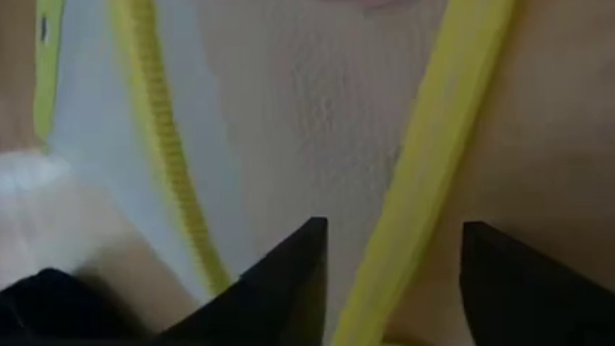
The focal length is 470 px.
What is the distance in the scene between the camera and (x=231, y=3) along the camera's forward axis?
0.535 feet

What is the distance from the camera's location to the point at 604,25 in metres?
0.09

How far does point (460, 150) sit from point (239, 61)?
8.8cm

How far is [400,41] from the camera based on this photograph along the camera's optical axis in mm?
120

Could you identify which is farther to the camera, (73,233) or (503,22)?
(73,233)

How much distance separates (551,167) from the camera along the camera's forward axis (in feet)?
0.32

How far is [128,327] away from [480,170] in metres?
0.20

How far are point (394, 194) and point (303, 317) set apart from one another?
5.6 centimetres

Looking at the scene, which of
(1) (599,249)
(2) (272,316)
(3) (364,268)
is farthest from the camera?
(3) (364,268)

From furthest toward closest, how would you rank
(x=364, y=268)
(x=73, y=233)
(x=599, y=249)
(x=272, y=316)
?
(x=73, y=233) → (x=364, y=268) → (x=599, y=249) → (x=272, y=316)

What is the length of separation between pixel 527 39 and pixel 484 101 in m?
0.02

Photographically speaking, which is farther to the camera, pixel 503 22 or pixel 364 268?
pixel 364 268

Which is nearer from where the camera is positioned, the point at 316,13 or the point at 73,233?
the point at 316,13

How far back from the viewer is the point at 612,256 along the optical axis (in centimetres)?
9.3

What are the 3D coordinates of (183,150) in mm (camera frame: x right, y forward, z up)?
(-50, 197, 9)

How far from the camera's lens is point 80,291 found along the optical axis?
25.0 cm

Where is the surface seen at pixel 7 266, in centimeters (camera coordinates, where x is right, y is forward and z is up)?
(-24.1, 39.8, -7.5)

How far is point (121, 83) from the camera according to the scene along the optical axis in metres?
0.23

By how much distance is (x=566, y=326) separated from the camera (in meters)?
0.06

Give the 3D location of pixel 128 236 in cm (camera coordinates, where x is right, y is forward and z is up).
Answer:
(-8.9, 24.2, -3.1)

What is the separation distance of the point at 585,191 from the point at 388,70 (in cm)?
5.6

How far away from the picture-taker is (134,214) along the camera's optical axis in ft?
0.76
